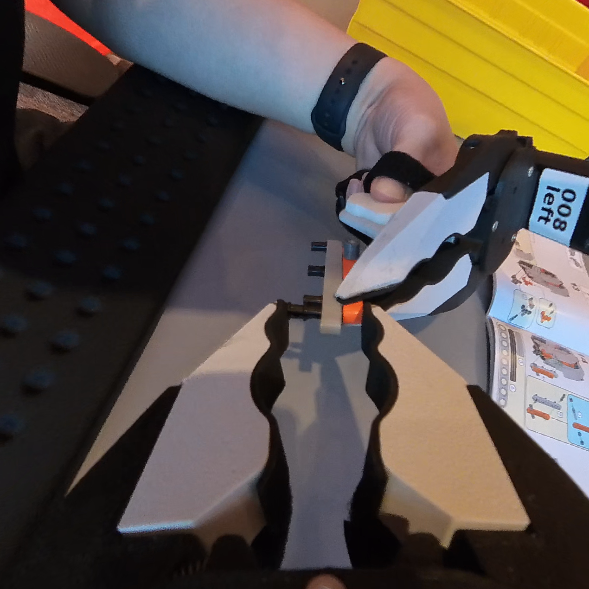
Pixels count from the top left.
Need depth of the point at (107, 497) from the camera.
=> 6.7 centimeters
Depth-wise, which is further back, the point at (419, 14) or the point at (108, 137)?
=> the point at (419, 14)
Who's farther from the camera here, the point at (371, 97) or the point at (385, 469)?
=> the point at (371, 97)
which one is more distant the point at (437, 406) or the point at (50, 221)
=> the point at (50, 221)
